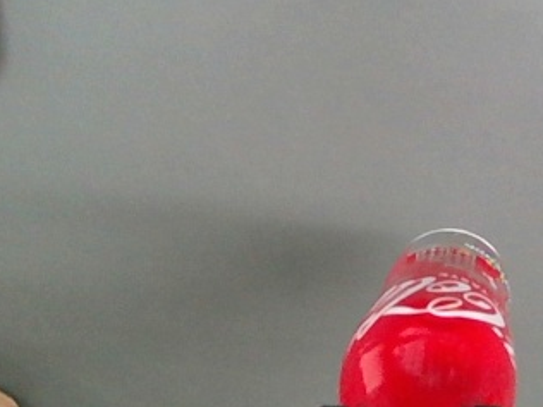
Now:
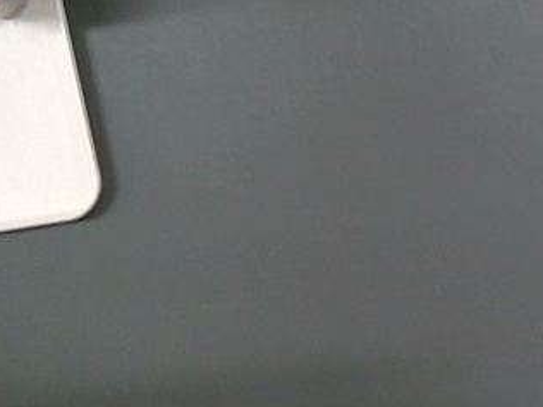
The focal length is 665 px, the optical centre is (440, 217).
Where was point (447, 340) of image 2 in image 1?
[336, 301]
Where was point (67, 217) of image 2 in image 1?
out of view
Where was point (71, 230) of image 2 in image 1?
out of view
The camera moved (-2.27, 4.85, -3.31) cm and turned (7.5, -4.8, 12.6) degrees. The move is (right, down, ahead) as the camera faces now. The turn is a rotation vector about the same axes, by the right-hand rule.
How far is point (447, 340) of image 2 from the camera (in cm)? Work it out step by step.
Match in image 1: (336, 301)
Lens distortion: small
Corrected for the turn = (336, 301) rotated by (-7.5, 4.8, -12.6) degrees = (421, 405)
Disparity in y = 405 - 340 = 65 px
Pixels from centre = 405 - 217 = 188 px
Depth = (focal length · move down - pixels from centre · move ahead) / disparity = (665 · 4.85 - 188 · (-3.31)) / 65 = (3225.25 - (-622.28)) / 65 = 3847.53 / 65 = 59.2 cm
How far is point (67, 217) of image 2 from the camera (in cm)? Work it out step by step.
Match in image 1: out of view, so can't triangulate
Depth by eye ≈ 58.4 cm
